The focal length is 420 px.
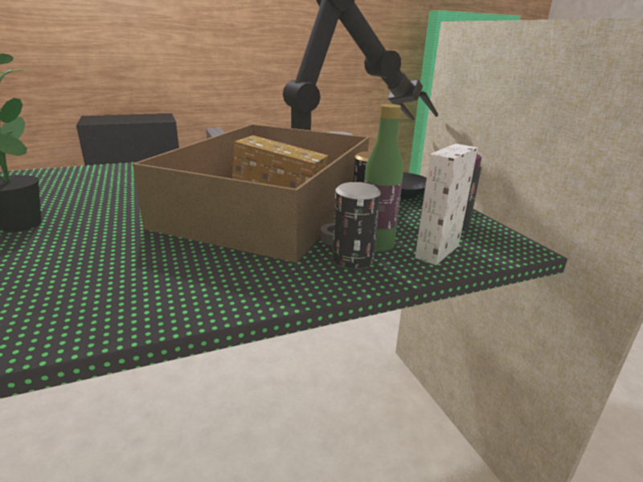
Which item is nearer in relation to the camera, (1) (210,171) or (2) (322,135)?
(1) (210,171)

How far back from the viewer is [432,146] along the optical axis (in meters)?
1.426

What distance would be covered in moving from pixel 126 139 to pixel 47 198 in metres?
1.630

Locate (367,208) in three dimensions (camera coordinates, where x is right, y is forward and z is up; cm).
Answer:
(6.6, 60.3, 4.6)

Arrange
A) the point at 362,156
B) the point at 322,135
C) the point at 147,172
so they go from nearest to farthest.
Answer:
the point at 147,172
the point at 362,156
the point at 322,135

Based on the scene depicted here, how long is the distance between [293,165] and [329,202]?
0.309 feet

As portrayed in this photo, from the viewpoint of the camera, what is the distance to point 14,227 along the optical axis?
28.63 inches

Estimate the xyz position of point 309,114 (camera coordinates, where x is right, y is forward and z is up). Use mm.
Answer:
(-31, 1135, 340)

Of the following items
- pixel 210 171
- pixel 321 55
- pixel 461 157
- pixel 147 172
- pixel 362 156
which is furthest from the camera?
pixel 321 55

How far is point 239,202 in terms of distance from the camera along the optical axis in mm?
658

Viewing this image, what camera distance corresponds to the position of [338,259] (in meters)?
0.649

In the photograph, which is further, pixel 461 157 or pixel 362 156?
pixel 362 156

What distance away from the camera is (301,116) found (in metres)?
1.124

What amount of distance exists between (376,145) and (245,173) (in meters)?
0.265

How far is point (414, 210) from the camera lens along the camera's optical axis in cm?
88.0

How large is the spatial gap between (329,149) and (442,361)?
37.74 inches

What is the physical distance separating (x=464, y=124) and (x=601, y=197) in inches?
18.76

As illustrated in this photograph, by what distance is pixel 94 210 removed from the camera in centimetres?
82.6

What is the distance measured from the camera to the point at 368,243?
0.632 m

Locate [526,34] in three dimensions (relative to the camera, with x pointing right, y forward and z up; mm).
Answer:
(499, 1026, 503)

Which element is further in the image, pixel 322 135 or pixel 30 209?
pixel 322 135

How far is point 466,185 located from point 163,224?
51.3 cm

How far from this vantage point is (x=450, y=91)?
130.8 centimetres
